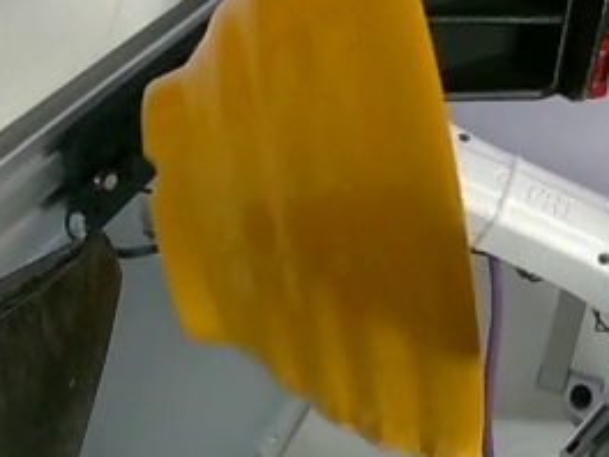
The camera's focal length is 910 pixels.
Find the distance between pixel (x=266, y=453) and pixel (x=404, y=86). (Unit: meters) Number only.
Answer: 0.872
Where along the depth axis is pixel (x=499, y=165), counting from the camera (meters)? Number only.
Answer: 0.513
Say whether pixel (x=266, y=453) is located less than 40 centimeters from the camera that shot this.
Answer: No
